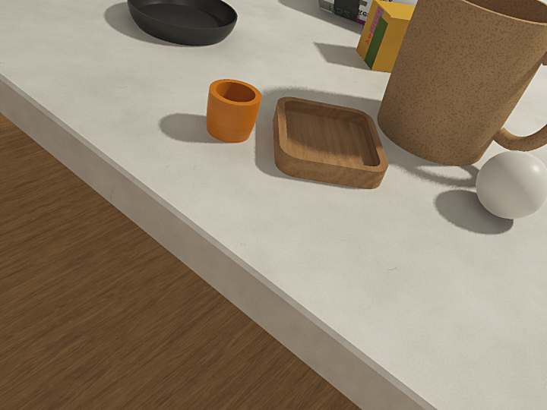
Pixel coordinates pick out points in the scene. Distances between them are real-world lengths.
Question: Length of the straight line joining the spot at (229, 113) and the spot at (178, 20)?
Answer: 0.175 meters

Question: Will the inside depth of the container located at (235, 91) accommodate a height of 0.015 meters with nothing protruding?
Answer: Yep

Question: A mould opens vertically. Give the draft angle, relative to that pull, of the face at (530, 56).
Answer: 1°

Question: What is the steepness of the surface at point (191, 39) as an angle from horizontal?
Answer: 63°

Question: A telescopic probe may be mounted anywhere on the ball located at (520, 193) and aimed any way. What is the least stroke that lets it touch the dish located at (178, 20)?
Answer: 0.219 meters

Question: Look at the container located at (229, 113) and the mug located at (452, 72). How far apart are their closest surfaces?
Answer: 0.095 meters

